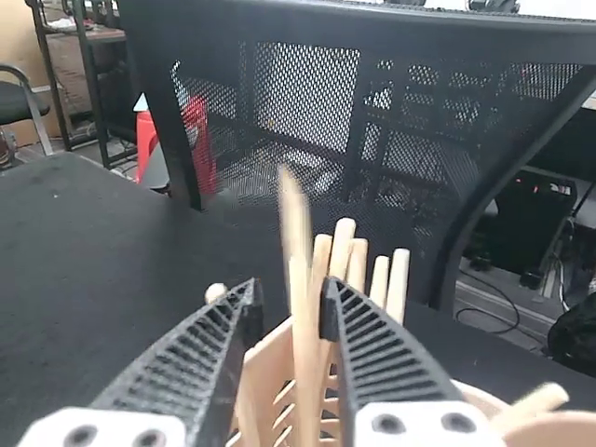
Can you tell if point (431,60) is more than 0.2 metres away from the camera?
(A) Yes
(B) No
(A) Yes
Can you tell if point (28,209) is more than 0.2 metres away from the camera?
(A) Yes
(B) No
(A) Yes
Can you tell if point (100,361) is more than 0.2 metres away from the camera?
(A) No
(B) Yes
(B) Yes
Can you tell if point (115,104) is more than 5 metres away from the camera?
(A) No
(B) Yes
(A) No
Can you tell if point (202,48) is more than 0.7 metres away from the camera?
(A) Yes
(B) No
(B) No
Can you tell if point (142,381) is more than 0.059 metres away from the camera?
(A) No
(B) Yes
(B) Yes
